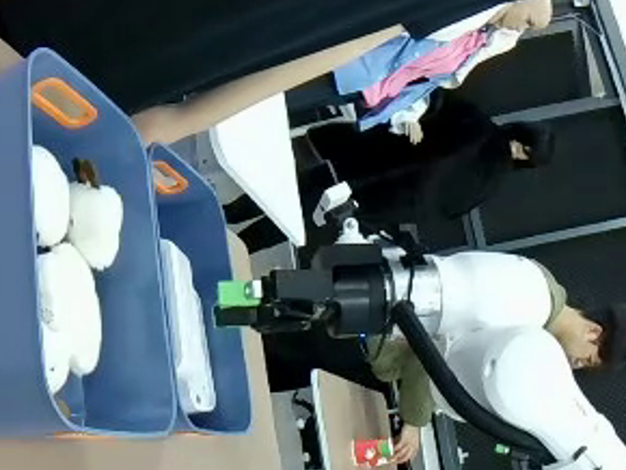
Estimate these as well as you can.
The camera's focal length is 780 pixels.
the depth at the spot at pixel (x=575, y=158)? approx. 4126 mm
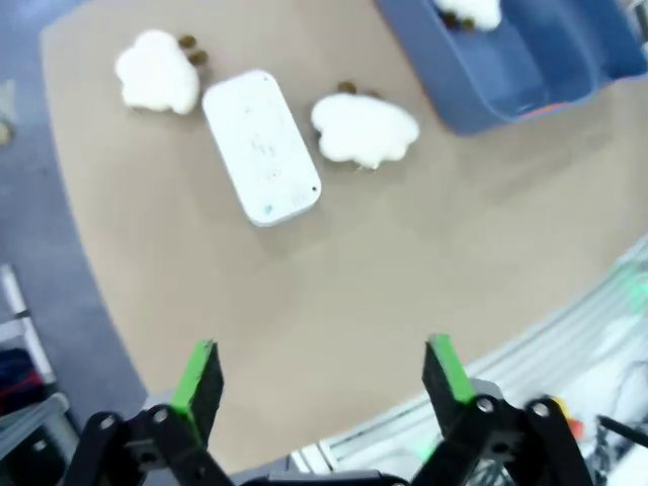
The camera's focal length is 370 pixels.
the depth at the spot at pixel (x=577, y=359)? approx. 583 mm
